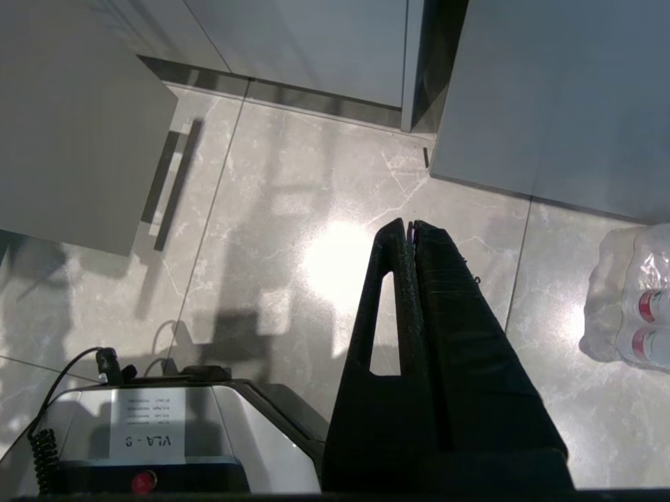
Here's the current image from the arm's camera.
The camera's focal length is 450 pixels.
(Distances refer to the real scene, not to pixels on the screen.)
**Question:** What's the length of the vector from the spot at (375, 34) to the spot at (624, 74)?
**Answer:** 0.325 m or so.

**Question:** Tell me how far into the scene the spot at (574, 327) sits, measured from the camera.
**Answer:** 0.784 m or so.

**Question:** depth of the spot at (375, 34)
**Answer:** About 0.612 m from the camera.

**Question:** Do you think the spot at (596, 119) or the spot at (657, 55) is closer to the camera?
**Answer:** That would be the spot at (657, 55).

**Question:** is the camera less than 1 m away from the spot at (624, 74)
**Answer:** Yes.

**Question:** Next, the distance between the spot at (657, 55) and the spot at (130, 137).
**Answer:** About 0.730 m.

